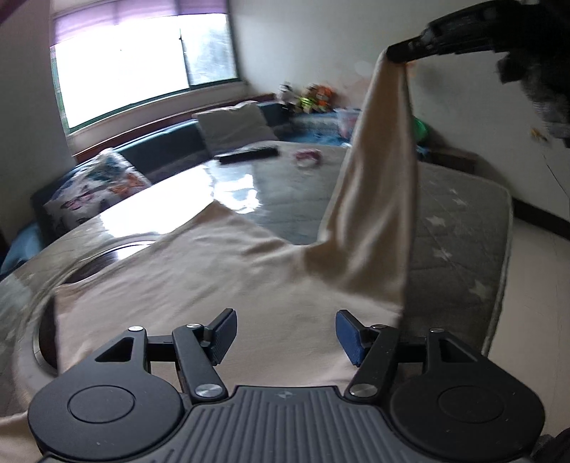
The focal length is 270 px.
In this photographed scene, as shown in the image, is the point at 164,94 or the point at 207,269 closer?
the point at 207,269

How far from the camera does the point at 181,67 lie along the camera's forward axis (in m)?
2.188

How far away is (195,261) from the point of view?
276mm

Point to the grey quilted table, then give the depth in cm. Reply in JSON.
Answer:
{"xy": [459, 228], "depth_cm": 26.7}

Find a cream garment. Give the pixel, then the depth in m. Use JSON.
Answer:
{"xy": [199, 281], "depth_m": 0.248}

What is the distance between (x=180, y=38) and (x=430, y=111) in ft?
8.520

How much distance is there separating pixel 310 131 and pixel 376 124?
7.302 feet

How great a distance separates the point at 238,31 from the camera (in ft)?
7.380

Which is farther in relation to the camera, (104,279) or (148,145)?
(148,145)

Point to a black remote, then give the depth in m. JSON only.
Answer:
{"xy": [249, 154], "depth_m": 0.627}

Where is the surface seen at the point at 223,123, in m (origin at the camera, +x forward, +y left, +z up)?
(1.861, 0.481, 1.004)

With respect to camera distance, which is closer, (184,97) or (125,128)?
(125,128)

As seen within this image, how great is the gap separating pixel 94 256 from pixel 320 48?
2.396 meters

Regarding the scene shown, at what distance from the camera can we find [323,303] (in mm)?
204

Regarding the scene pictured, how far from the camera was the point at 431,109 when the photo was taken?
1450mm

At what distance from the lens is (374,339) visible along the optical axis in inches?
3.55

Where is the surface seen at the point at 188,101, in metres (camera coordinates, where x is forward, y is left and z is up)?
(2.319, 1.021, 1.575)

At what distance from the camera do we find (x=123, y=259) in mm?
307

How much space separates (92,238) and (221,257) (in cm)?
31.2

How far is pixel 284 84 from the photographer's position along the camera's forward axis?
7.640 ft
